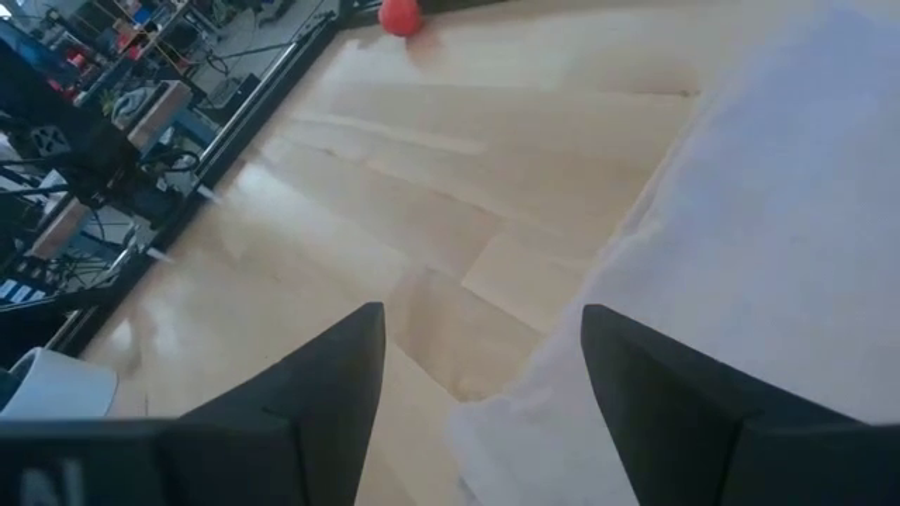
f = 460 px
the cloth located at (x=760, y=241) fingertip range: 113 millimetres
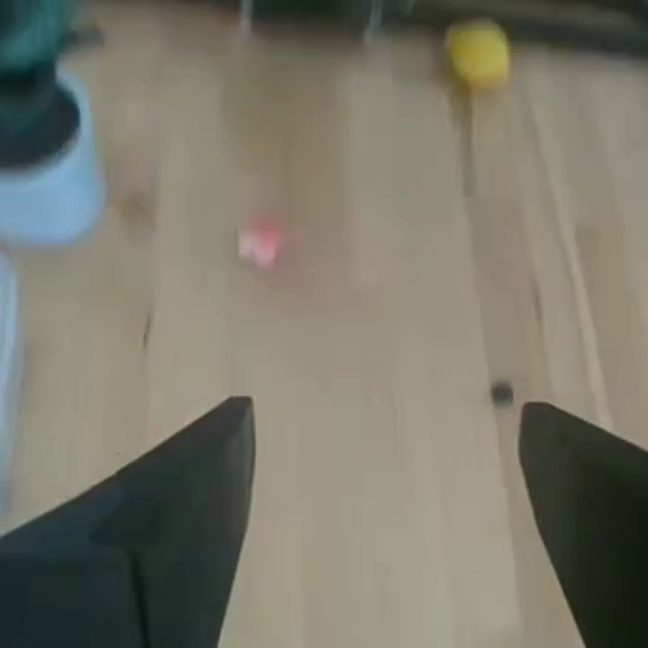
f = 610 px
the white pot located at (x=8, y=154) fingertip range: 322 millimetres
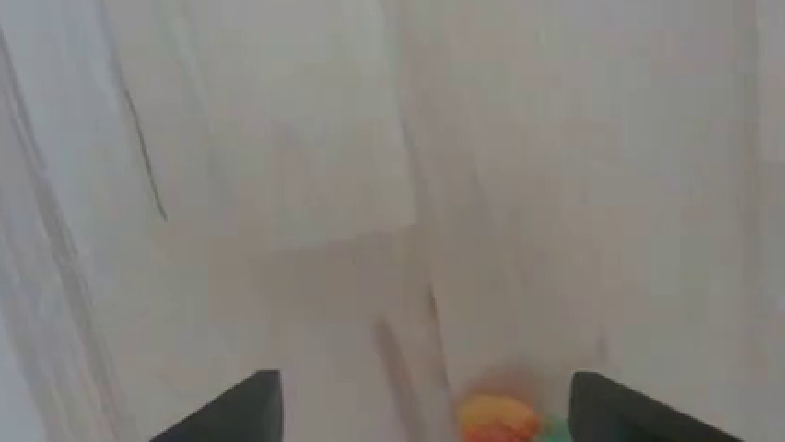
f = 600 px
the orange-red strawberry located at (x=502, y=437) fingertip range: 60 millimetres
